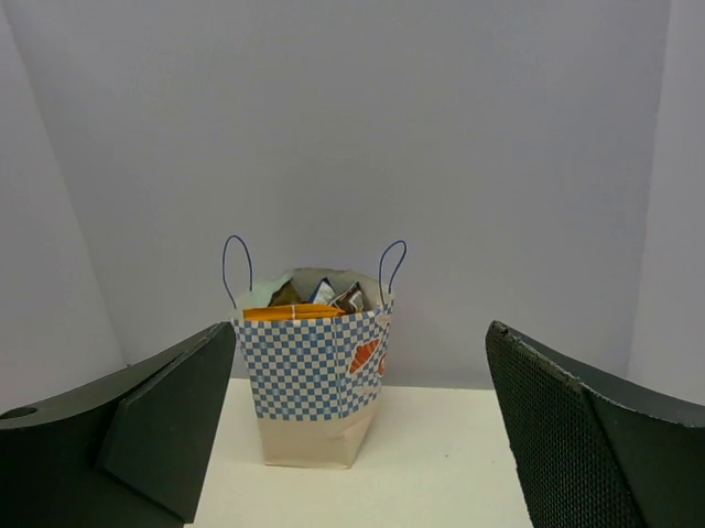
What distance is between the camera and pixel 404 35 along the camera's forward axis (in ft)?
2.37

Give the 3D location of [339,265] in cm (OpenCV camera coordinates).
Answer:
(-4.5, -1.1, 90.4)

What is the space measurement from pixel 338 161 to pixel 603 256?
0.52 m

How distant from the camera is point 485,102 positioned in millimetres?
732

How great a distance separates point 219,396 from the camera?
0.14 m

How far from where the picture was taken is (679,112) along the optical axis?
0.63m

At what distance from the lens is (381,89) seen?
2.498 feet

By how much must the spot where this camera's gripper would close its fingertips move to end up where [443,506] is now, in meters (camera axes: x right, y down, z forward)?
(0.124, 0.335, 0.494)

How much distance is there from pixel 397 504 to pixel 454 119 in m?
0.64

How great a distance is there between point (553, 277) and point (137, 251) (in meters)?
0.91

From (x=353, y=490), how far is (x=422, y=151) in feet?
1.93

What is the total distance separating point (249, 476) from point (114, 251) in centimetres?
63.4

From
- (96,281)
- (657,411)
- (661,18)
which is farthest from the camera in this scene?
(96,281)

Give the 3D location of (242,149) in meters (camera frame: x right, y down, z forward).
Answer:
(-0.236, -0.243, 0.859)

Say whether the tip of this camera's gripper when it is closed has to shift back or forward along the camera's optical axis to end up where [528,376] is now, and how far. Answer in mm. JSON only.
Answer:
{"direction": "back", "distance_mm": 37}

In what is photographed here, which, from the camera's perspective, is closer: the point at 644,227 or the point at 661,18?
the point at 661,18

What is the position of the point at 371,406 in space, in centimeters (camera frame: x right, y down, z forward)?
(1.8, 23.6, 75.5)

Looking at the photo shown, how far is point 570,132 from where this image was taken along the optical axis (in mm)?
719

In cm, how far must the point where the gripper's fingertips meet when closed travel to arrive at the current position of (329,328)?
53.1

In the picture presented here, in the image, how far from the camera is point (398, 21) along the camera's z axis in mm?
716

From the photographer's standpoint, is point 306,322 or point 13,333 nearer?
point 306,322

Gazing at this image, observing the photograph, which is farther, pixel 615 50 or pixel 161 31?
pixel 161 31

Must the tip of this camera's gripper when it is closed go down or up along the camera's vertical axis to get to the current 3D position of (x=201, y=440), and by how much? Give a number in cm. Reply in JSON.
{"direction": "down", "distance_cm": 2.9}

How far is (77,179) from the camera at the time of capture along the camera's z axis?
97.4cm

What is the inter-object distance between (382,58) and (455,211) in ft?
0.98

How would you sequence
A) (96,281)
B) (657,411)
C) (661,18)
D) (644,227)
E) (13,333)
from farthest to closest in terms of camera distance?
(96,281) → (13,333) → (644,227) → (661,18) → (657,411)

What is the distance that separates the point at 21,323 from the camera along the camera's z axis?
886mm
